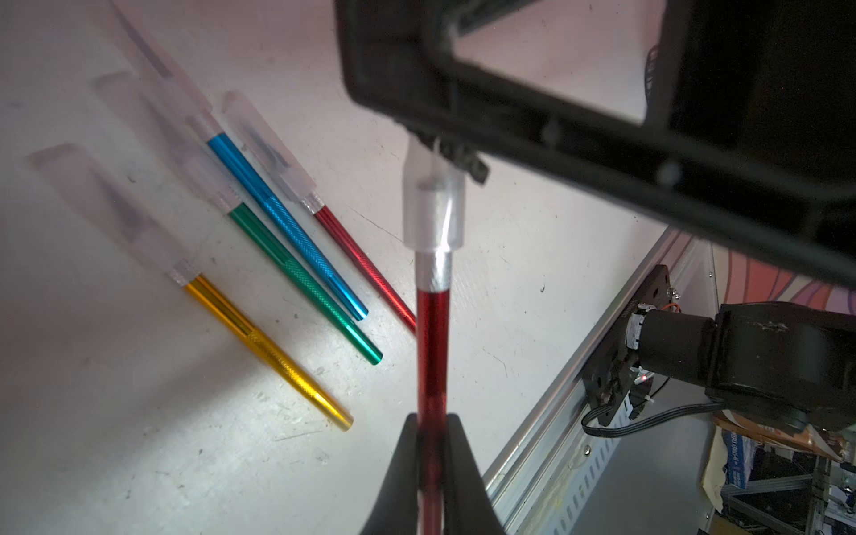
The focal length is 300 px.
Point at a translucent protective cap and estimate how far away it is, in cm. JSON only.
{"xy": [126, 95], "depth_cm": 10.2}
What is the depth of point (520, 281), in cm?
22.5
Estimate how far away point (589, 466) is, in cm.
29.0
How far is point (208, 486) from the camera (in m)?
0.120
